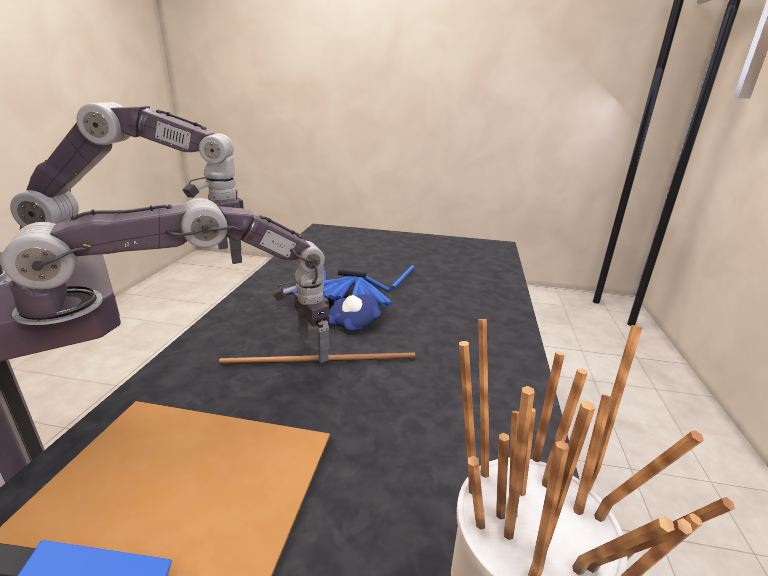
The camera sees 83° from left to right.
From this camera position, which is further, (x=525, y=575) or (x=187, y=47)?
(x=187, y=47)

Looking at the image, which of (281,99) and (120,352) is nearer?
(120,352)

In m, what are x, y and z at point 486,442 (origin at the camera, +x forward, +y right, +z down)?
(0.475, 0.113, 0.170)

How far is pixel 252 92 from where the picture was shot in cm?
322.0

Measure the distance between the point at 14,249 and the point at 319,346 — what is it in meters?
0.63

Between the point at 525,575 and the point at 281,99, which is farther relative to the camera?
the point at 281,99

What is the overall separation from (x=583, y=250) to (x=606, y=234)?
7.47 inches

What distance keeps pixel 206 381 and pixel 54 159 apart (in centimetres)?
62.9

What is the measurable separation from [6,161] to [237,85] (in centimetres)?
157.5

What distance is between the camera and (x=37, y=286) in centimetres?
78.6

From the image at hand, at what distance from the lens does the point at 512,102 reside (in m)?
2.93

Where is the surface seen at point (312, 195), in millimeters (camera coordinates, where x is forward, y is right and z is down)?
(3467, -574, -742)

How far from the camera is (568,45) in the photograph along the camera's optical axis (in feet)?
8.98

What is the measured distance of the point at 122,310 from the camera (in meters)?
2.84

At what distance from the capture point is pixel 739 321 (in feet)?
6.89

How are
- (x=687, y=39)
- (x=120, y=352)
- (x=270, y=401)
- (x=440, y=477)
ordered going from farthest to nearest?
(x=687, y=39) → (x=120, y=352) → (x=270, y=401) → (x=440, y=477)

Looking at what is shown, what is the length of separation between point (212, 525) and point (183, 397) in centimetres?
38.0

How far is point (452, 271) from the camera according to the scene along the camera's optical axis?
1.77 meters

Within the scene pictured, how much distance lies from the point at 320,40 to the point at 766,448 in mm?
3366

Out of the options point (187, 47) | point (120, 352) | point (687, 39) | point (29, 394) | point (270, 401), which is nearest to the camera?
point (270, 401)

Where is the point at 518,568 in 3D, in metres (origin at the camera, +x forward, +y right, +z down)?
(0.394, 0.122, 0.255)

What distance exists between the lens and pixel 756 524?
61.97 inches

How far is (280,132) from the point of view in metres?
3.31
